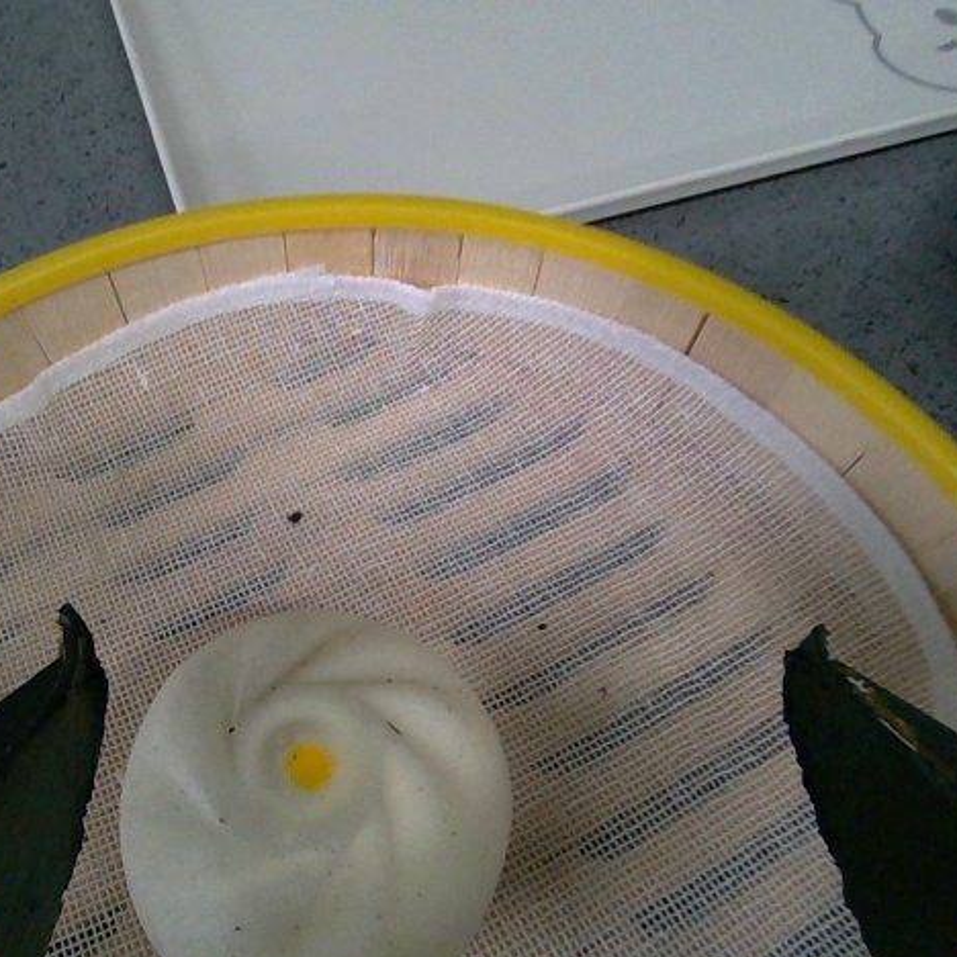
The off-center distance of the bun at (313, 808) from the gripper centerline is 15 millimetres to the left.
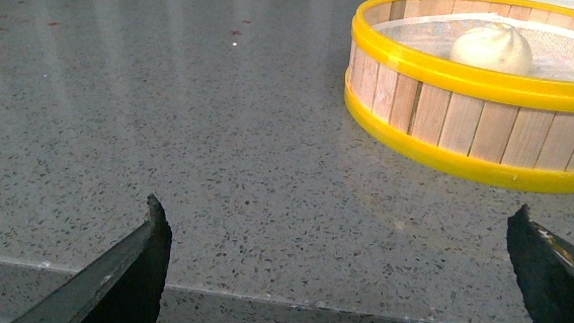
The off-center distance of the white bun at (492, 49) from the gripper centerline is 128 millimetres to the right.
